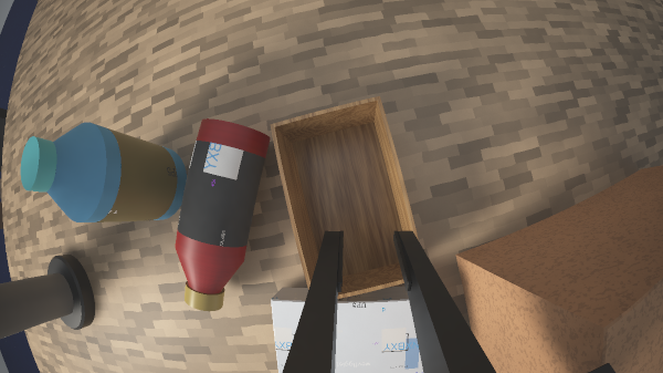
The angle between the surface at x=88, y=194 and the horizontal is 53°.
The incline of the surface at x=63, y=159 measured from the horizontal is 53°.
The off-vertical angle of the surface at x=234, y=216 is 34°.
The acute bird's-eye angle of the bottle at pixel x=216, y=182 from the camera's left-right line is 77°.
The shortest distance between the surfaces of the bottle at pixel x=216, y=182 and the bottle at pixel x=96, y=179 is 2 cm.
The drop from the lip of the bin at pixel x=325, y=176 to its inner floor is 5 cm.
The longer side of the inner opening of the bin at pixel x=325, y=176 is 11 cm.
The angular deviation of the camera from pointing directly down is 7°.
